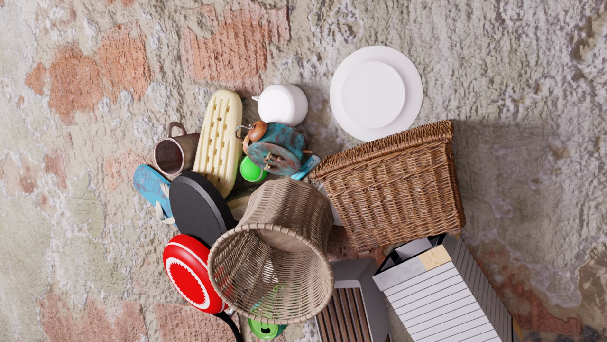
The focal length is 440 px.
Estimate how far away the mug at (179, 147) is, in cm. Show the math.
Edges: (198, 133), (171, 179)
Real span across the view ≈ 12.7 cm
Span in the image = √((198 - 171)² + (179 - 133)²) = 53 px
Distance = focal length · real span / span in the image = 440 · 12.7 / 53 = 105.4 cm
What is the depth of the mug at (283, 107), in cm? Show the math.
Edges: (251, 98), (307, 98)
Real span across the view ≈ 11.7 cm
Span in the image = 307 - 251 = 56 px
Distance = focal length · real span / span in the image = 440 · 11.7 / 56 = 91.9 cm
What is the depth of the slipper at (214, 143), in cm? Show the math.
Edges: (232, 90), (213, 184)
Real span across the view ≈ 21.9 cm
Span in the image = √((232 - 213)² + (184 - 90)²) = 96 px
Distance = focal length · real span / span in the image = 440 · 21.9 / 96 = 100.4 cm
